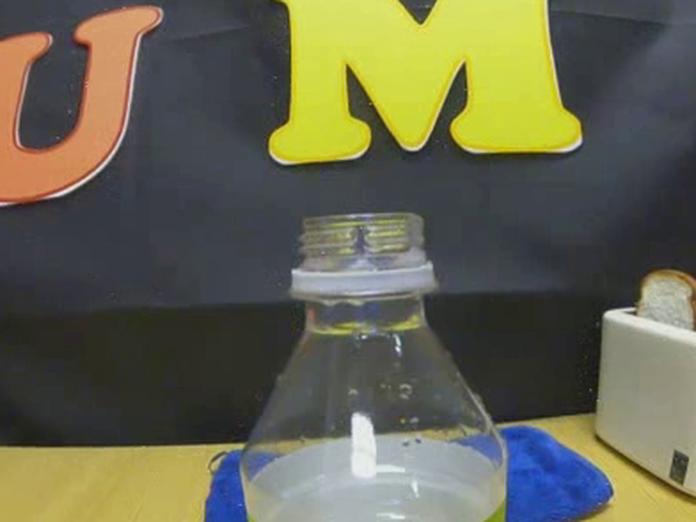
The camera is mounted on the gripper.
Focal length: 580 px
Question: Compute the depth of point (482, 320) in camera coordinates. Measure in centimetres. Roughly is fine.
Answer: 57 centimetres

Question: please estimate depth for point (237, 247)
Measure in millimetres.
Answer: 573 millimetres

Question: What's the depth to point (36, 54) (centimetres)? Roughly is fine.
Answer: 61 centimetres

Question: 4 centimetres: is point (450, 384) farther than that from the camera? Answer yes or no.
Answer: yes

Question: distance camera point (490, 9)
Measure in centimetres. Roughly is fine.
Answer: 57 centimetres

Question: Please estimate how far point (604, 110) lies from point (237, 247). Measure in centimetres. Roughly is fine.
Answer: 43 centimetres

